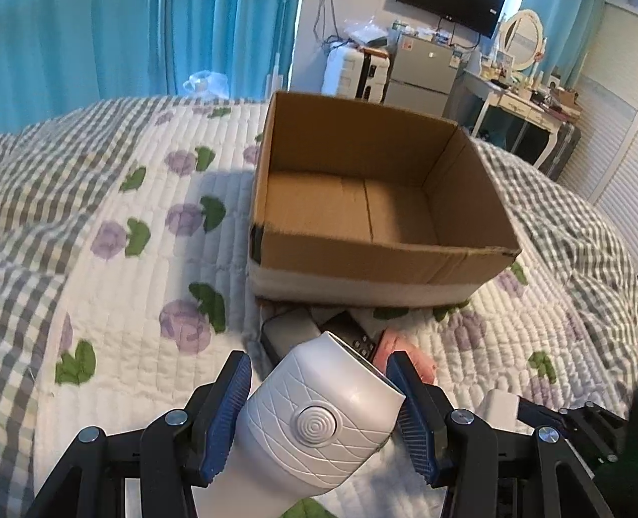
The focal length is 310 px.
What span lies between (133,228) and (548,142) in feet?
8.166

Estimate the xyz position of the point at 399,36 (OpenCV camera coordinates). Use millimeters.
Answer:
(438, -1239, 1348)

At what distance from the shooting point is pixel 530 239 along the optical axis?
0.386 m

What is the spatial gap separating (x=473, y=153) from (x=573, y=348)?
25.2cm

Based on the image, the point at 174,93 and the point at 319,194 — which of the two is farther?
the point at 174,93

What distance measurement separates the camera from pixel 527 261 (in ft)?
1.159

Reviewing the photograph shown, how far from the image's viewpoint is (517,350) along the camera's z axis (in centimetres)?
26.9

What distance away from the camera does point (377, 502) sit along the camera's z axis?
181 millimetres

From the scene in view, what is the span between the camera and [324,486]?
0.076 metres

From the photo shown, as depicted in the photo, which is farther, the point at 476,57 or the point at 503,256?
the point at 476,57

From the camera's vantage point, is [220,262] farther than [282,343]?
Yes

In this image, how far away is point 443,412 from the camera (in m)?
0.075

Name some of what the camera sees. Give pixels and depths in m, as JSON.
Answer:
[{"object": "white floral quilt", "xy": [128, 337], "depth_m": 0.193}, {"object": "fridge", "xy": [419, 70], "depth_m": 1.465}, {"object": "open cardboard box", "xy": [379, 262], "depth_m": 0.209}]

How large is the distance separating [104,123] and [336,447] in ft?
1.667

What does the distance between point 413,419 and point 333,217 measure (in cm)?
27.8

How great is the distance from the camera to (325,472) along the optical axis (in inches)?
3.00

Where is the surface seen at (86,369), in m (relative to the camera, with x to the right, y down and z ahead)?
(-0.159, 0.072, 0.158)

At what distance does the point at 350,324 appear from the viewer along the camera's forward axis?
27.1 cm
